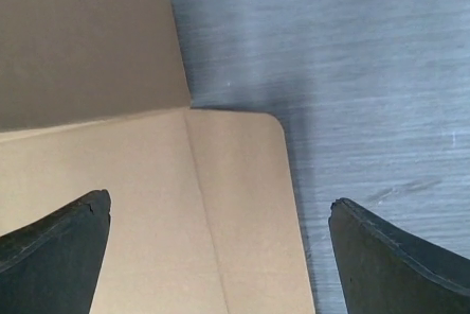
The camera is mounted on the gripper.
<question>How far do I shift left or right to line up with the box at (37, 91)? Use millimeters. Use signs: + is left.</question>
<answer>+46</answer>
